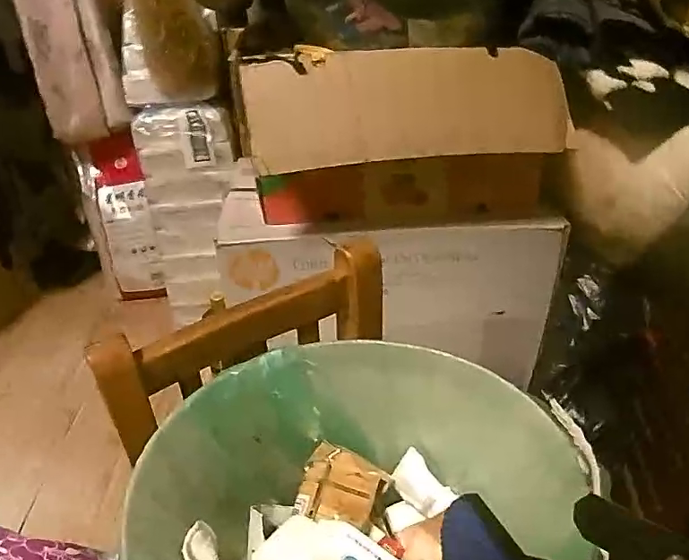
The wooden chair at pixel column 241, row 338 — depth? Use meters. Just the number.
0.422
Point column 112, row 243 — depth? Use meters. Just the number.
1.273
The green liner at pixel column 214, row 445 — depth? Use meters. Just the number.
0.321
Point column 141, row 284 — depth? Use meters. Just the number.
1.347
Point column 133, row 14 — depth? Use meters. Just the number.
0.829
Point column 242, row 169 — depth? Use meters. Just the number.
0.913
